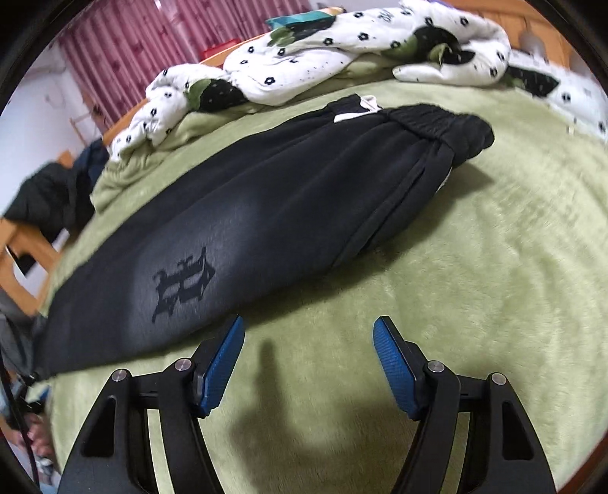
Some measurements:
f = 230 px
**Which one is less deep in the scene, the dark gothic-style emblem at (182, 284) or the spot at pixel (364, 357)?**
I'd say the spot at pixel (364, 357).

**distance from camera to the spot at pixel (363, 349)?**
Roughly 4.5 inches.

**Estimate the distance between the camera and the black pants at (266, 212).**
The depth is 6.5 inches.

**What's the camera depth reading for the elastic waistband at (429, 122)?**
5.7 inches or so.

**What distance separates the elastic waistband at (429, 122) from the crumpled white flower-print quilt at (304, 76)?**
Around 17.6 inches, point to point.

**Between the spot at pixel (445, 198) and the crumpled white flower-print quilt at (304, 76), how much farther out is the latter?**
by 11.0 inches

